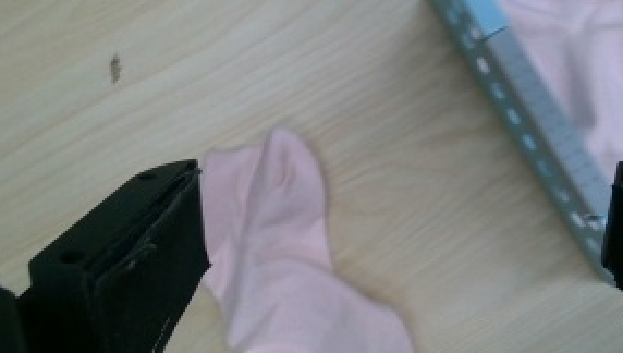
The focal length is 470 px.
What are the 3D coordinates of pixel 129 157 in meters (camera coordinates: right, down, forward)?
(-0.100, -0.011, 0.273)

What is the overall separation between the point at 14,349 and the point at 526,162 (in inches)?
9.65

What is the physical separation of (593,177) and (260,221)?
166 mm

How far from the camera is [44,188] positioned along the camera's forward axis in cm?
27.8

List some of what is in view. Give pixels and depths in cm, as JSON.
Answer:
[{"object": "loose pink sock", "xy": [297, 280], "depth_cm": 26.0}]

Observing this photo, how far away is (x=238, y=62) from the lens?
0.268 meters

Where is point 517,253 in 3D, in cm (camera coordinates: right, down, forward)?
(11.2, 4.2, 24.7)

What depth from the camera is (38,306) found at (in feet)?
0.213

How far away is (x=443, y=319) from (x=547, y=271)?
0.205ft

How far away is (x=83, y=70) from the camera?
0.278 m

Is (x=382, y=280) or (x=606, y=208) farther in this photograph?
(x=382, y=280)

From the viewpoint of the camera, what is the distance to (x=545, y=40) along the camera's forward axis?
0.236 m

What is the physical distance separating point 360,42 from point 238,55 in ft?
0.225

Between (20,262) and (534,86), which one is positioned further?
(20,262)

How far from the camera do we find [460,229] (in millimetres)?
251

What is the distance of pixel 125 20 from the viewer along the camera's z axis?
0.276m

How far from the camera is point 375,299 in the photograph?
0.837 ft

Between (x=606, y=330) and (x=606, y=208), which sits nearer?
(x=606, y=208)
